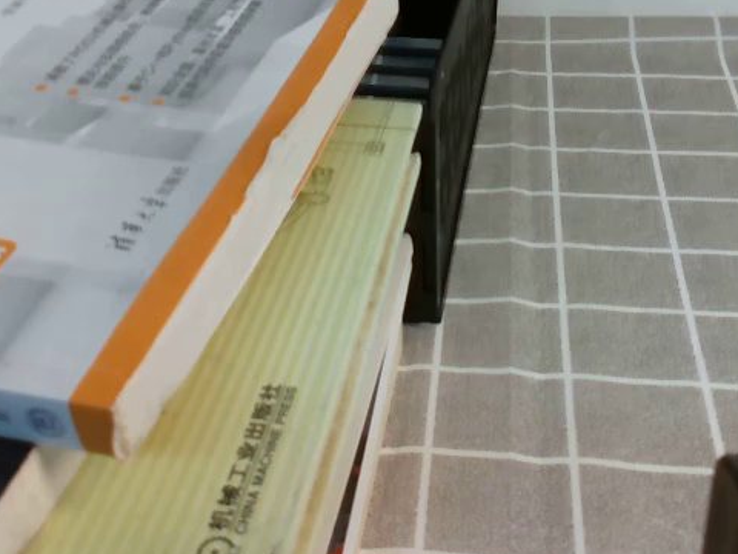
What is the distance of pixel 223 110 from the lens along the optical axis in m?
0.232

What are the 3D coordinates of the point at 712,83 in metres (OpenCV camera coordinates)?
(0.191, -0.108, 0.515)

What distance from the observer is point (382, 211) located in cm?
25.1

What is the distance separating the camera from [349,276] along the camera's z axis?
23.1cm

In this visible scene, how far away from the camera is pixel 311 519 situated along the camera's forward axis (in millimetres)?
191

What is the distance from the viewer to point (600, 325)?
37.0 centimetres

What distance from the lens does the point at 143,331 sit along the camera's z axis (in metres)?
0.172

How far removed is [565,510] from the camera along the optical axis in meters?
0.304

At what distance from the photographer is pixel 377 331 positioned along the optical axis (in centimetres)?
24.6

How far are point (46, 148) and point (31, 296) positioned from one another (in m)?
0.053

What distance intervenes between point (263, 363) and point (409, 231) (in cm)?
14.0

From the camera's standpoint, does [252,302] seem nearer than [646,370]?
Yes

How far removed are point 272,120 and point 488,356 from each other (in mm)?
164

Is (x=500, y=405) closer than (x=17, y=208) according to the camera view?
No

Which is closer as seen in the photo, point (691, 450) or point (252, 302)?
point (252, 302)

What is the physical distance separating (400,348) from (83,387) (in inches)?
8.23

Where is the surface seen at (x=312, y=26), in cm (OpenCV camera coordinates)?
(-1.6, -7.0, 26.4)
